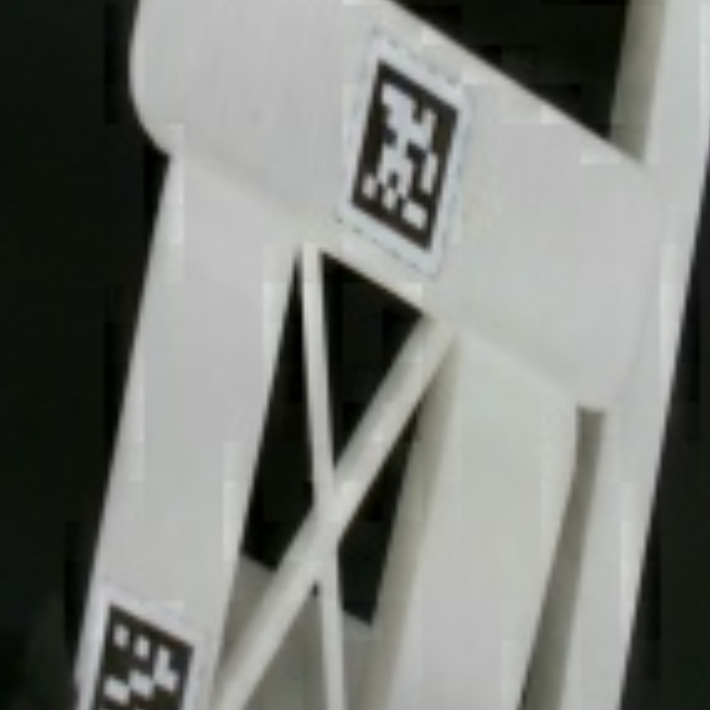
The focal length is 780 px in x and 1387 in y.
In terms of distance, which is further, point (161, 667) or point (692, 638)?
point (692, 638)

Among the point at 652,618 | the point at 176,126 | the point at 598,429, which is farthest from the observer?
the point at 652,618

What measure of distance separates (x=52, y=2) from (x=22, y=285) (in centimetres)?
5.5

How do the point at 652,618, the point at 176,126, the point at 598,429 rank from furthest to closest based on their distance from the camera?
the point at 652,618, the point at 598,429, the point at 176,126

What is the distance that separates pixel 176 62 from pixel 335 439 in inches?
4.98

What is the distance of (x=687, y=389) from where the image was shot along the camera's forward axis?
285mm

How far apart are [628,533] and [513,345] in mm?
97

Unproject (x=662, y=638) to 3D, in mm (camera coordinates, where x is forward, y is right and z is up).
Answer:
(298, 115, -59)

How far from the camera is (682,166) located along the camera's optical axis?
0.790ft

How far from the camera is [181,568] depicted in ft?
0.586

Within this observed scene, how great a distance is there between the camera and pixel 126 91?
258 mm

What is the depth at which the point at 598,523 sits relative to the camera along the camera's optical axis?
0.845ft

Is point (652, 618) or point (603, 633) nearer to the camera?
point (603, 633)

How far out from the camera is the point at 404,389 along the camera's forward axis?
0.186m

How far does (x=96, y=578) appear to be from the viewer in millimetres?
178

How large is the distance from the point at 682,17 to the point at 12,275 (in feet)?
0.725

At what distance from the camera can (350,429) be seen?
28.0 centimetres

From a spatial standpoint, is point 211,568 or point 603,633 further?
point 603,633

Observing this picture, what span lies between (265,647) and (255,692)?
0.026 metres

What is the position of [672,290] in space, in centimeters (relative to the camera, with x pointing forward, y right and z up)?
(24.8, 10.0, 1.2)

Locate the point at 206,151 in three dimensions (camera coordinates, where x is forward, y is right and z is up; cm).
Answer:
(17.3, -3.3, 2.5)

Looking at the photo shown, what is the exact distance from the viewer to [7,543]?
27.8 centimetres

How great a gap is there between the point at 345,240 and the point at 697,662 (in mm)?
196
